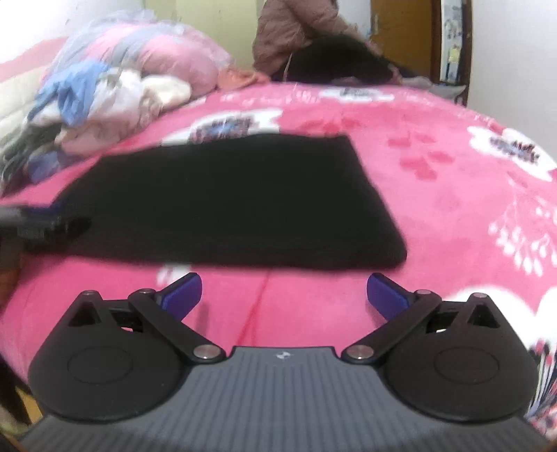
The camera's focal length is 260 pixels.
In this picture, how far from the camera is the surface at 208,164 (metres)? 0.325 m
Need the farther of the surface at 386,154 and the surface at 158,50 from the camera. the surface at 158,50
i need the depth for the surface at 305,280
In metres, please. 0.170 m
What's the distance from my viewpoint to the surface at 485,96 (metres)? 1.169 m
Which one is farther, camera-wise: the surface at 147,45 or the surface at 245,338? the surface at 147,45
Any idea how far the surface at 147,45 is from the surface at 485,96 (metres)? 1.834 m
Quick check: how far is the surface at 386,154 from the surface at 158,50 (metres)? 0.743 m
